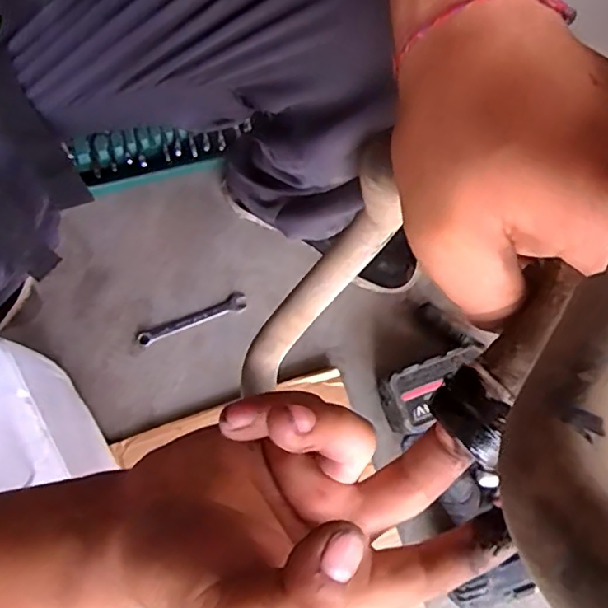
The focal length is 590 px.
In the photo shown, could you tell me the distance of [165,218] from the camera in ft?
2.450

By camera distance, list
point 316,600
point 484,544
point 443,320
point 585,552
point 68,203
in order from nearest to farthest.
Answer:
point 585,552 → point 316,600 → point 484,544 → point 68,203 → point 443,320

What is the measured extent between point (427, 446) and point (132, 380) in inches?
21.06

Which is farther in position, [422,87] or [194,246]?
[194,246]

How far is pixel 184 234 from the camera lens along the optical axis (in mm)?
745

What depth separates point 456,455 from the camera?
23.0cm

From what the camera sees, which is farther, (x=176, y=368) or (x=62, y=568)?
(x=176, y=368)

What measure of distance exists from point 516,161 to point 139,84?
0.918 ft

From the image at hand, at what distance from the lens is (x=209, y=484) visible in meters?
0.244

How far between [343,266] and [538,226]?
31.7 centimetres

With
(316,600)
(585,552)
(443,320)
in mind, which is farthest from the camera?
(443,320)

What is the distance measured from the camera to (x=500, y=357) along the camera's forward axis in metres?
0.193

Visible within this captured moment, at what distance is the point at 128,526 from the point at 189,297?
507 millimetres

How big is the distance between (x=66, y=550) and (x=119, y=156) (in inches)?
22.64

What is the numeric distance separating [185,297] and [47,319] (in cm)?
17.0

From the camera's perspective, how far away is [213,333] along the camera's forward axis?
2.355 feet

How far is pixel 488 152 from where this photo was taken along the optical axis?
0.176 meters

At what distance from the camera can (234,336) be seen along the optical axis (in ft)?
2.348

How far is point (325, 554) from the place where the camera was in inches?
7.66

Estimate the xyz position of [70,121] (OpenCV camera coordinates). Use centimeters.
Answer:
(-16.2, -12.7, 41.3)

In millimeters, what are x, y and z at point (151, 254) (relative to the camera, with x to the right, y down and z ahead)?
(-190, -61, 739)

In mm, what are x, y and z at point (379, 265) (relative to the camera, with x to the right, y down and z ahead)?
(88, -45, 697)

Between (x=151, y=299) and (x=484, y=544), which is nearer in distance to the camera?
(x=484, y=544)
